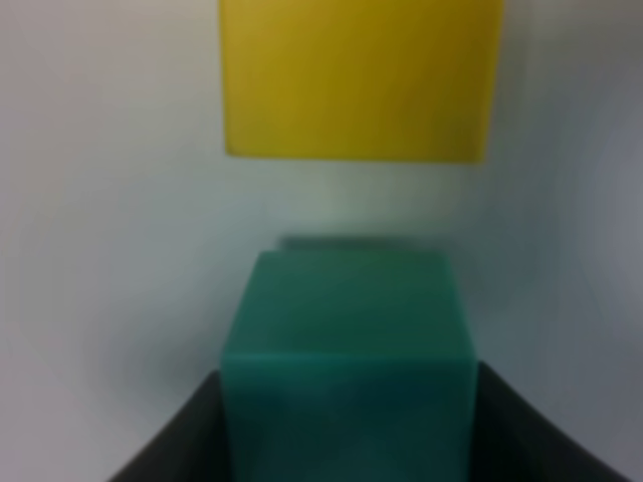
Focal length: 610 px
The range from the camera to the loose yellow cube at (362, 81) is 0.105 metres.
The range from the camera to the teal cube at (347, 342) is 0.105 metres.
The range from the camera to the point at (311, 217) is 0.138 metres.
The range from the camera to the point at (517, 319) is 0.143 metres.
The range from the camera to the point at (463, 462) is 0.108 metres.
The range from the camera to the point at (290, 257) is 0.132 metres.
